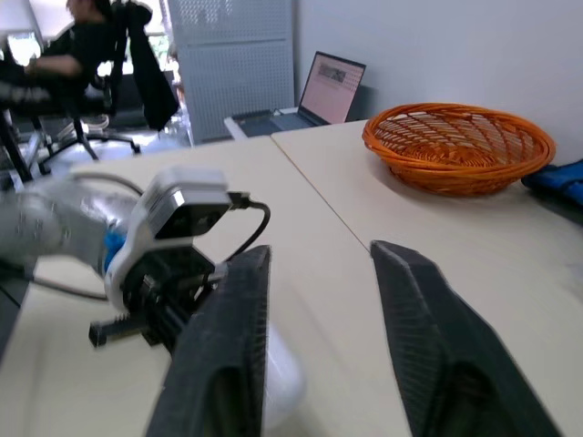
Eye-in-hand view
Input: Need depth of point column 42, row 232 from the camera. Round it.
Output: 28 cm.
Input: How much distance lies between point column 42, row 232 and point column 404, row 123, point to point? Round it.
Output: 62 cm.
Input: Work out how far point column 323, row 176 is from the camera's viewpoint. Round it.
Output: 62 cm.
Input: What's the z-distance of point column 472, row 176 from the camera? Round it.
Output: 49 cm.
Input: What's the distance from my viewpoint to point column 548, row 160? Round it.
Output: 50 cm.
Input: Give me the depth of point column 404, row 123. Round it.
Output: 69 cm.
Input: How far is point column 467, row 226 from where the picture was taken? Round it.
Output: 49 cm.
